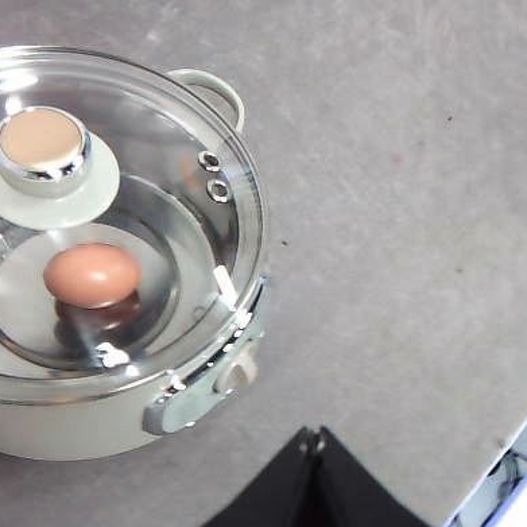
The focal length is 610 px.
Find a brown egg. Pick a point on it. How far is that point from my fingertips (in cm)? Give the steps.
Where the fingertips would meet: at (312, 447), depth ~ 13.3 cm
Brown egg: at (92, 275), depth ~ 38.9 cm
Ahead = object depth - fingertip depth = 38.9 - 13.3 = 25.6 cm
Right of the fingertips ~ -14.0 cm
Down from the fingertips ~ -5.8 cm
Total distance = sqrt(ahead**2 + right**2 + down**2) = sqrt(25.6**2 + (-14.0)**2 + (-5.8)**2) = 29.7 cm
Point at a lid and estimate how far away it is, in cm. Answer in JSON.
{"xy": [23, 158], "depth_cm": 29.6}
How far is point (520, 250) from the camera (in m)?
0.583
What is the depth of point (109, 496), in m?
0.419
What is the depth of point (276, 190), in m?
0.555
